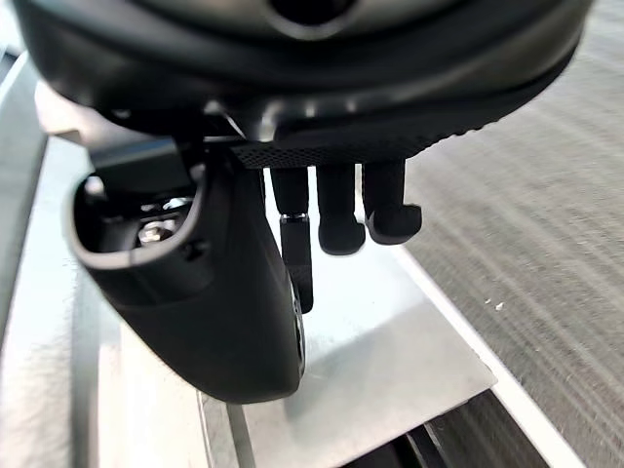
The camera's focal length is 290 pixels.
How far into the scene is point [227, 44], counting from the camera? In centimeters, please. 4.3
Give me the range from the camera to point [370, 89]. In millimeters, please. 50
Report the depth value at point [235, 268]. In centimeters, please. 5.7
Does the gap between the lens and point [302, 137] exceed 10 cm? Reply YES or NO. NO
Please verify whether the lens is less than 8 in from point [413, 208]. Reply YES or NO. YES
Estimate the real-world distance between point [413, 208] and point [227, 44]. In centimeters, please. 9.4
